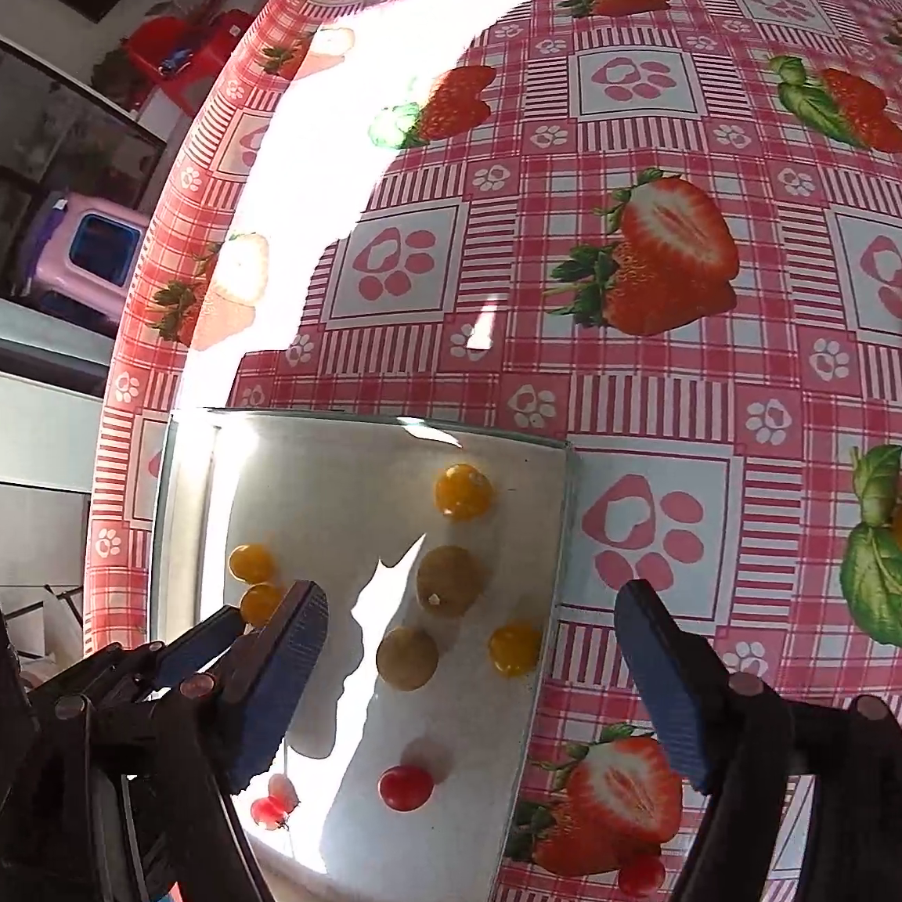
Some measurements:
If the photo were read like a map with north at the top, which of the yellow-orange tomato seen at 462,489 or the red tomato seen at 405,790 would be further north?
=> the yellow-orange tomato
With y measured upward from the image's bottom edge, which of the yellow-orange tomato seen at 462,489 or the red tomato seen at 405,790 comes first when sorting by y ascending?
=> the red tomato
